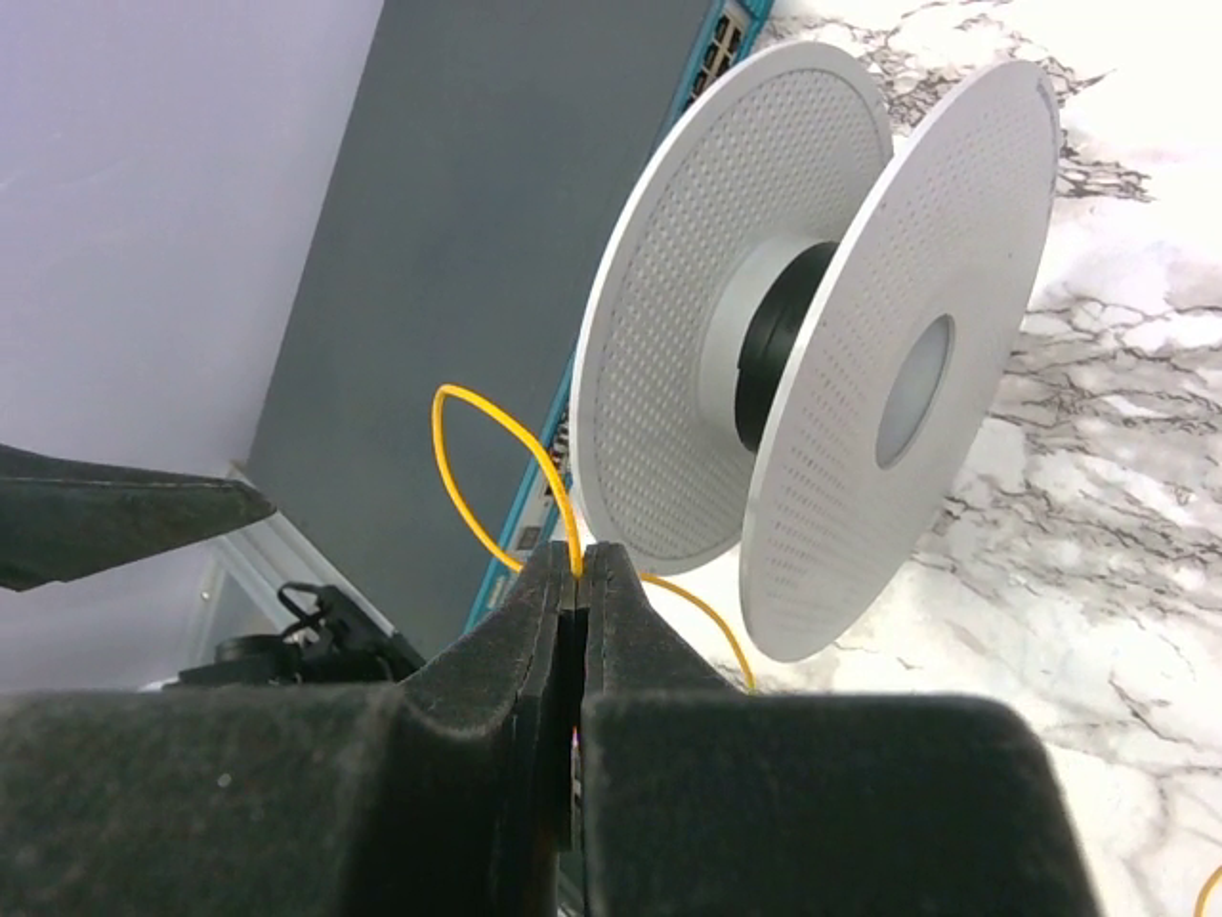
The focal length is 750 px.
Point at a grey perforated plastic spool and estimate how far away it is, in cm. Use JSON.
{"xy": [948, 234], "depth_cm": 20.7}
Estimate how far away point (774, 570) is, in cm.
20.7
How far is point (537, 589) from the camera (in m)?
0.11
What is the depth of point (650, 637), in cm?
9.3
